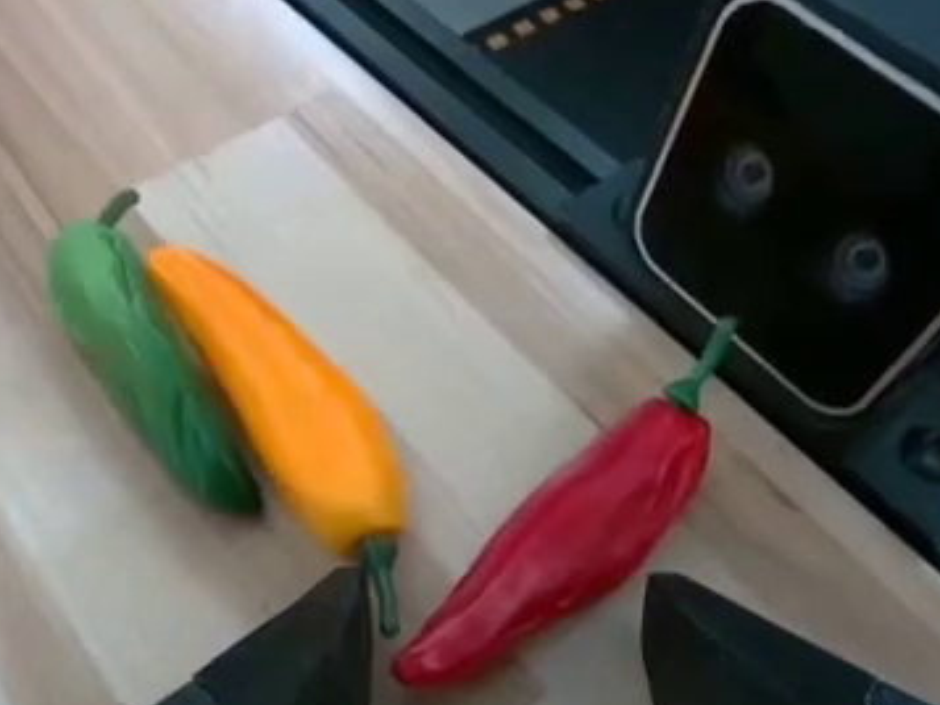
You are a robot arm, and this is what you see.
[request] Which way would a fan aimed from the dark green pepper near x=119, y=327 at the red chili near x=575, y=540 push the air, left or right as seen by the camera?
A) right
B) left
[reply] A
[request] Looking from the camera, on which side of the dark green pepper near x=119, y=327 would you find the red chili near x=575, y=540, left or right?
A) right
B) left
[reply] A
